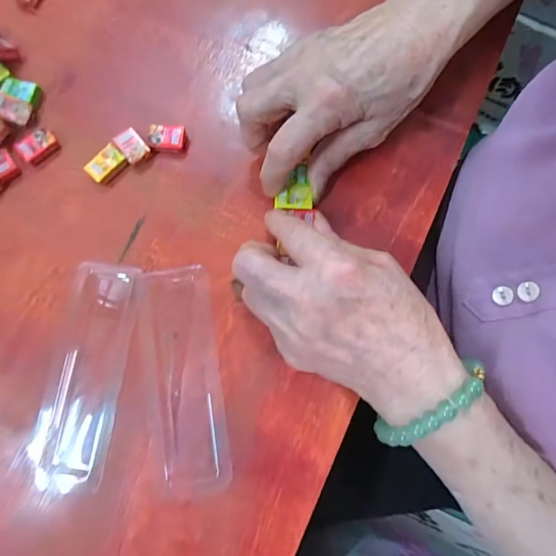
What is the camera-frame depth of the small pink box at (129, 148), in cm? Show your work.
Opposite edges: (121, 132), (142, 159)
Actual span across the view ≈ 2.4 cm
Span in the image = sqrt((142 - 121)^2 + (159 - 132)^2) = 34 px
Focal length ≈ 390 px
Depth = focal length * actual span / span in the image = 390 * 2.4 / 34 = 27.5 cm
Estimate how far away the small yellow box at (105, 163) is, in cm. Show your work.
Opposite edges: (91, 179), (120, 152)
Actual span across the view ≈ 2.8 cm
Span in the image = sqrt((120 - 91)^2 + (179 - 152)^2) = 40 px
Depth = focal length * actual span / span in the image = 390 * 2.8 / 40 = 27.3 cm
